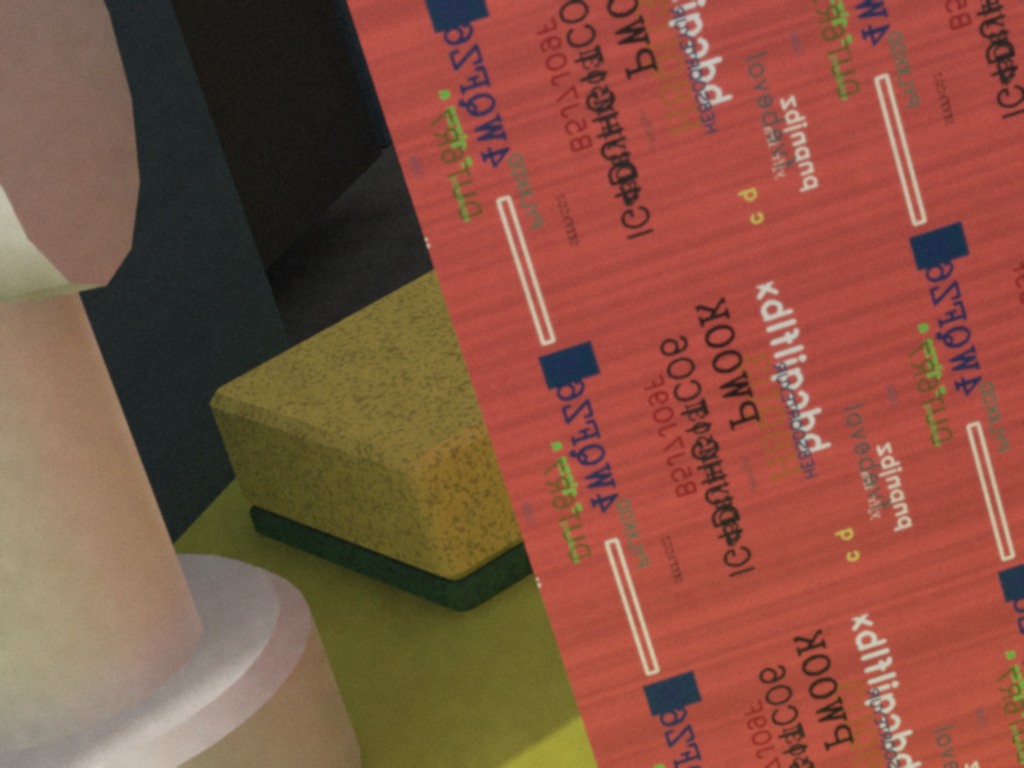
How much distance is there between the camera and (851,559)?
1.582 ft

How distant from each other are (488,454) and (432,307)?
64mm

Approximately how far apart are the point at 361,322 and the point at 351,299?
4.09 inches

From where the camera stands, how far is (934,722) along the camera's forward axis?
0.493m

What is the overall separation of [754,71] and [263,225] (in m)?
0.306

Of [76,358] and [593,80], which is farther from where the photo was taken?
[76,358]

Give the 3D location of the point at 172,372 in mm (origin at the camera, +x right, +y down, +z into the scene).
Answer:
(-67, -2, 668)

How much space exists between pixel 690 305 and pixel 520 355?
24mm

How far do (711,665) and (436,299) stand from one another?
0.601ft

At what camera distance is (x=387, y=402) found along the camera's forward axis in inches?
24.21

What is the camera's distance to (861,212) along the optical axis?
463 mm

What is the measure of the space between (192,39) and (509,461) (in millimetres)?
279

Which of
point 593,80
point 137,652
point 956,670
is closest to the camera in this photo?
point 593,80

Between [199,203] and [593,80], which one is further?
[199,203]

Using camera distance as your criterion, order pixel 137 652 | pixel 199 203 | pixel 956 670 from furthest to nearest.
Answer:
pixel 199 203 → pixel 137 652 → pixel 956 670

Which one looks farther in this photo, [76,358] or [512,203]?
[76,358]

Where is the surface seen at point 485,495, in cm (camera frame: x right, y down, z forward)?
(-0.5, 2.0, 59.6)

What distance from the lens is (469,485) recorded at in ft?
1.948

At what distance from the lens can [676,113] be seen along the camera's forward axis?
45.5 centimetres

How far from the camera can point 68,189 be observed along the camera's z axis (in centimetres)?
49.6

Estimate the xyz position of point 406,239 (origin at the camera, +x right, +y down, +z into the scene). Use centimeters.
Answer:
(-2.5, -3.4, 78.3)

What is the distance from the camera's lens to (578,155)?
1.493ft

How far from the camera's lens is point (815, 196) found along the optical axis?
0.461 m
